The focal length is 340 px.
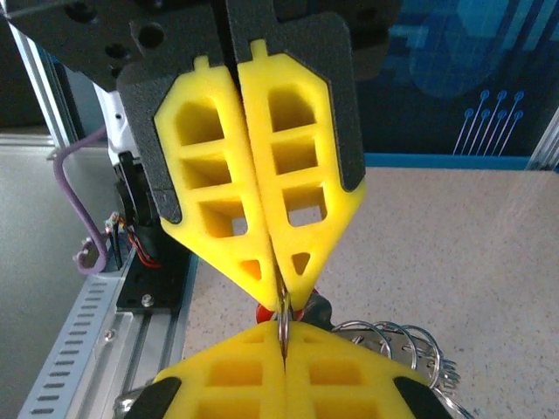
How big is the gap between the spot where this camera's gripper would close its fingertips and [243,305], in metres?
0.32

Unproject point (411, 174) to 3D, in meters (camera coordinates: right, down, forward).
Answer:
(0.256, -0.076, 0.668)

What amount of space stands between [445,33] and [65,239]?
711 millimetres

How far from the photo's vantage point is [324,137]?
80 millimetres

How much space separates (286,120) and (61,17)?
0.06m

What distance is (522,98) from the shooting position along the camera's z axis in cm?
69.5

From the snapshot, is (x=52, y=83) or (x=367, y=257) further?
(x=52, y=83)

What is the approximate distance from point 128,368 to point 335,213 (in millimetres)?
331

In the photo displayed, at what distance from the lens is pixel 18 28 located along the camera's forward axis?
8.0 centimetres

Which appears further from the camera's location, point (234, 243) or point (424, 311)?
point (424, 311)

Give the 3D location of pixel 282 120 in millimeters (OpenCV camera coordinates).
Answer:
(0, -24, 88)

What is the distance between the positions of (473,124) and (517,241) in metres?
0.31

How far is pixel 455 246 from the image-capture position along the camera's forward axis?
502 mm

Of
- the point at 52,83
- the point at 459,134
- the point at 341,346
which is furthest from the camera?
the point at 459,134

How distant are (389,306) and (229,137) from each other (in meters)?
0.38

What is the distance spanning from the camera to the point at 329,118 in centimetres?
7.9

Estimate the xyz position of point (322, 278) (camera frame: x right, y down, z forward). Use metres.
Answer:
(0.054, 0.084, 0.438)

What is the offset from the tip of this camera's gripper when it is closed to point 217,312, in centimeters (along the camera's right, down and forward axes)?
(-7.4, 7.9, 29.5)

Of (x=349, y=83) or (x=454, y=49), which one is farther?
(x=454, y=49)

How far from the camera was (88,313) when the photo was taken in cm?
37.6

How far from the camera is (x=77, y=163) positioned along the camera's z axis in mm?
629

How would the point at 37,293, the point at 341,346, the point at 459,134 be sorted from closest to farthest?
the point at 341,346 → the point at 37,293 → the point at 459,134

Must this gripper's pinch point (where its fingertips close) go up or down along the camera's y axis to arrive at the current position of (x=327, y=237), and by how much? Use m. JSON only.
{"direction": "up", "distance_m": 0.028}

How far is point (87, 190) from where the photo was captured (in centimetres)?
56.4

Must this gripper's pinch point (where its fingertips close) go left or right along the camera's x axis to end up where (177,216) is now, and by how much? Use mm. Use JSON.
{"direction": "left", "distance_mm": 27}

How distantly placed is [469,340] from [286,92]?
1.318 feet

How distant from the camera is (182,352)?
1.139 feet
